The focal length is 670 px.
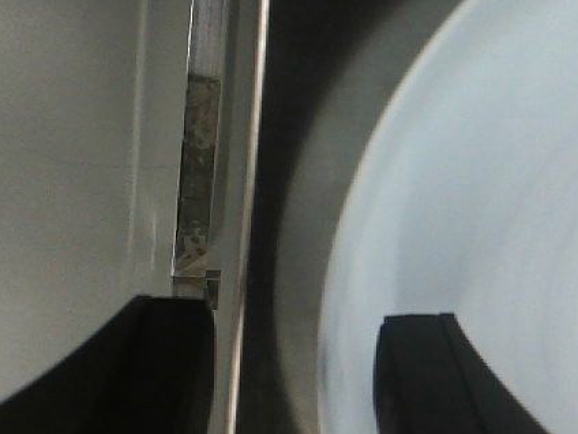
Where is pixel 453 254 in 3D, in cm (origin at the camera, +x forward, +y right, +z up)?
(14.2, 3.4, -0.8)

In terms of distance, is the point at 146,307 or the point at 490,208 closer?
the point at 146,307

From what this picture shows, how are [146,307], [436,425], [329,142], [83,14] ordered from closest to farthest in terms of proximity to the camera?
[436,425] < [146,307] < [329,142] < [83,14]

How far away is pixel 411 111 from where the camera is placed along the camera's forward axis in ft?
0.444

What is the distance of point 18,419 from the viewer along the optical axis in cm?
7.8

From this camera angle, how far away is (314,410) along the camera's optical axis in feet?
0.473

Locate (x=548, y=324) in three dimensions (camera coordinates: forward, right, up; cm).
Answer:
(14.9, 5.7, -2.3)

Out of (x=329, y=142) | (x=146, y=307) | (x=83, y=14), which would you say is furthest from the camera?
(x=83, y=14)

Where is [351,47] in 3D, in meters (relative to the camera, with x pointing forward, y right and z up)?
(0.131, 0.012, 0.033)

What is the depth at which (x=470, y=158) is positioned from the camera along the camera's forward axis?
0.457 feet

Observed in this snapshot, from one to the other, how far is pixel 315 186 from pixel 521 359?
0.060 meters

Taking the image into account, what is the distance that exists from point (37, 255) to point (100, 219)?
0.099 meters

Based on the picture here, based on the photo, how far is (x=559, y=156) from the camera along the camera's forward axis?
14.4 centimetres

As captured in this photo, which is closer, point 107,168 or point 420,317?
point 420,317

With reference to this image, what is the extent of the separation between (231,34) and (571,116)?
7.4 centimetres

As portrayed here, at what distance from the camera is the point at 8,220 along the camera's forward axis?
0.892 metres

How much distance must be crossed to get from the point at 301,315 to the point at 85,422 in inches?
2.63

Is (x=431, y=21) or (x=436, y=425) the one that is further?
(x=431, y=21)

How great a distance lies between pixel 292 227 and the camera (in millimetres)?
135

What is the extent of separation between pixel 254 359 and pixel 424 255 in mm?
41

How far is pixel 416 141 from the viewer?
136 millimetres

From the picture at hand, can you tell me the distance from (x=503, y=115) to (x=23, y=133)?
2.701 ft

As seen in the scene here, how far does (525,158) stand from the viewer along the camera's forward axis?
0.142 meters
